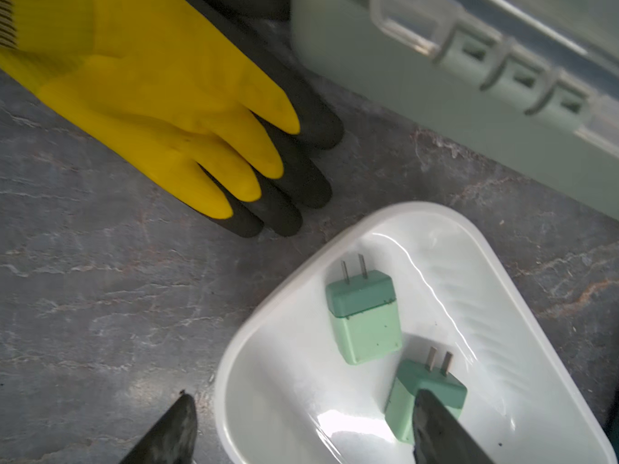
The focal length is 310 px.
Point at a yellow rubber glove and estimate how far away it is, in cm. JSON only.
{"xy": [152, 80], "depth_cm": 16.8}
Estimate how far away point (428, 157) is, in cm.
21.7
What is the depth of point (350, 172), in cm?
21.0
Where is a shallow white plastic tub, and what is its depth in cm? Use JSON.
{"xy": [304, 431], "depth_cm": 21.7}
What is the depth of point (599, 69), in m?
0.101
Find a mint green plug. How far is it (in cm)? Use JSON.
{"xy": [361, 297], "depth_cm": 18.8}
